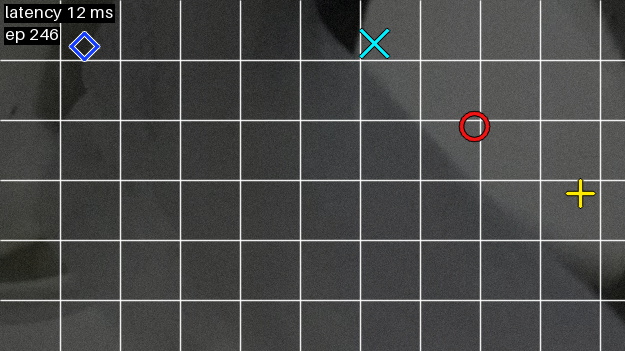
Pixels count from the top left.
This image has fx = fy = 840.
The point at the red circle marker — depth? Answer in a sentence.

As far as I can tell, the point at the red circle marker is 11.6 inches from the camera.

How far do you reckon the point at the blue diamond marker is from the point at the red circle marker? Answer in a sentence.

The distance separating the point at the blue diamond marker and the point at the red circle marker is roughly 6.0 inches.

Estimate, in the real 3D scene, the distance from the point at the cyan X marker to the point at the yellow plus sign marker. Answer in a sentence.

As the crow flies, the point at the cyan X marker to the point at the yellow plus sign marker is 3.4 inches.

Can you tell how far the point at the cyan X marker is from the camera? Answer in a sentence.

The photo places the point at the cyan X marker at a depth of 11.8 inches.

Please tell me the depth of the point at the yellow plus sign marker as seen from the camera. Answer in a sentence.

The camera is separated from the point at the yellow plus sign marker by 11.4 inches.

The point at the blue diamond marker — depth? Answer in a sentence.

Along the camera's viewing axis, the point at the blue diamond marker is 12.8 inches out.

